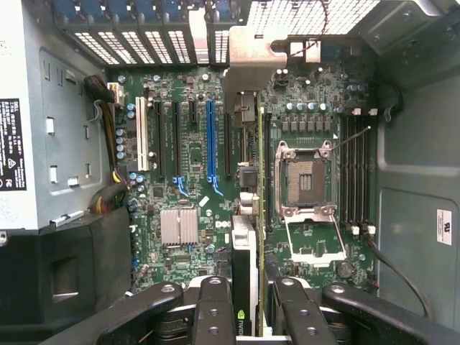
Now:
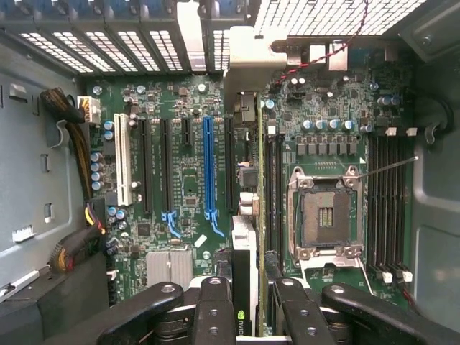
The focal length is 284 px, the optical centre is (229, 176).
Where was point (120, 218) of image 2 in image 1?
[139, 181]
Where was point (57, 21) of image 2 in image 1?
[104, 24]
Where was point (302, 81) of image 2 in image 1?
[286, 71]
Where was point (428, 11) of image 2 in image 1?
[376, 16]
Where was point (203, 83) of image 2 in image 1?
[206, 73]
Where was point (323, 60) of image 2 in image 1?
[301, 54]
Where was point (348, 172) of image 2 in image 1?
[324, 145]
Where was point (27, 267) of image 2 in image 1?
[76, 206]
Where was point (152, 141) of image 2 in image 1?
[165, 120]
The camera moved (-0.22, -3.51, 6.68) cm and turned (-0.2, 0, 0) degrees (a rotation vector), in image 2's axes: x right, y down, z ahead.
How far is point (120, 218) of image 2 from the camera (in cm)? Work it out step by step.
Same point in image 1: (139, 181)
Lens distortion: small
With the camera's turn undone = (139, 181) rotated by (0.2, 0, 0) degrees = (139, 180)
Parallax in y = 180 - 218 = -38 px
Pixels from centre = 180 - 176 = 4 px
Depth = (focal length · move down - pixels from centre · move ahead) / parallax = (284 · (-3.51) - 4 · 6.68) / (-38) = (-996.84 - 26.72) / (-38) = -1023.56 / (-38) = 26.9 cm
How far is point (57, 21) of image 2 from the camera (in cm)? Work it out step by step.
Same point in image 1: (104, 24)
Lens distortion: small
With the camera's turn undone = (104, 24) rotated by (0.2, 0, 0) degrees = (104, 23)
Parallax in x = 104 - 57 = 47 px
Pixels from centre = 104 - 229 = -125 px
Depth = (focal length · move right - pixels from centre · move ahead) / parallax = (284 · (-0.22) - (-125) · 6.68) / 47 = (-62.48 - (-835)) / 47 = 772.52 / 47 = 16.4 cm
